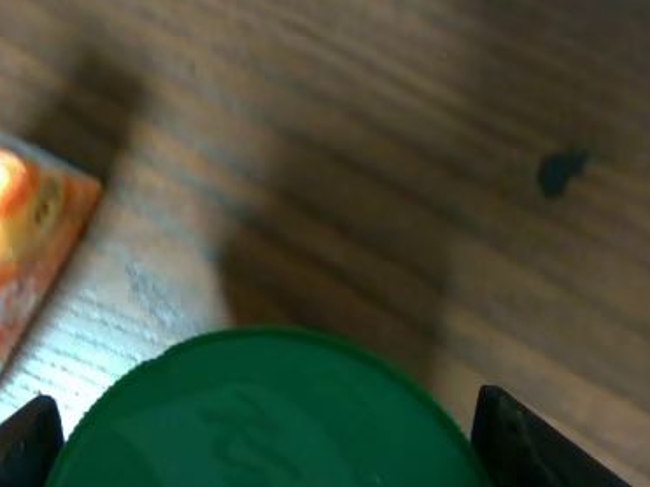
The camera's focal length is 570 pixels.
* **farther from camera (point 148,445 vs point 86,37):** point 86,37
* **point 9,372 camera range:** 14.9 cm
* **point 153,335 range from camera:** 15.3 cm
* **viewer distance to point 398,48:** 15.7 cm
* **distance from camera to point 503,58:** 16.1 cm
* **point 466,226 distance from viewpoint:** 16.1 cm
